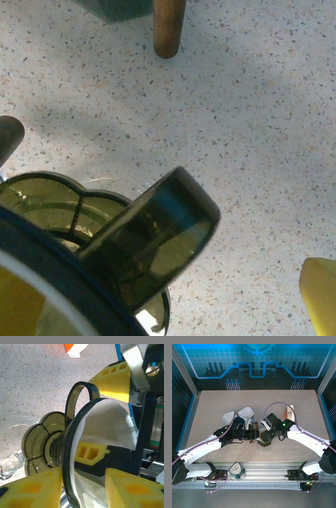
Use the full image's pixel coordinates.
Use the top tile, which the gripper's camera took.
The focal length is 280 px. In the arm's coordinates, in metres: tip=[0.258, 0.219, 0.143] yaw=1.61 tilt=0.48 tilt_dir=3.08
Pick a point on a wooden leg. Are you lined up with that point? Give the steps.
Wooden leg: pixel (169, 28)
Going straight down, the gripper lands at: (162, 215)
Offset right in the picture: about 0.004 m
Offset up in the picture: about 0.126 m
Picture right, in the arm's axes = (cos(yaw), sin(yaw)) = (cos(1.61), sin(1.61)) = (-0.039, 0.999)
Picture up, in the arm's axes = (-sin(yaw), cos(yaw)) = (-0.999, -0.039)
Move = offset right * picture right + offset up * picture up = 0.004 * (-0.039, 0.999) + 0.126 * (-0.999, -0.039) = (-0.126, -0.001) m
New position = tip + move = (0.258, 0.219) + (-0.126, -0.001) = (0.132, 0.218) m
Length of the move = sqrt((-0.126)^2 + (-0.001)^2) = 0.126 m
Lined up (within 0.02 m)? 0.126 >= 0.02, so no
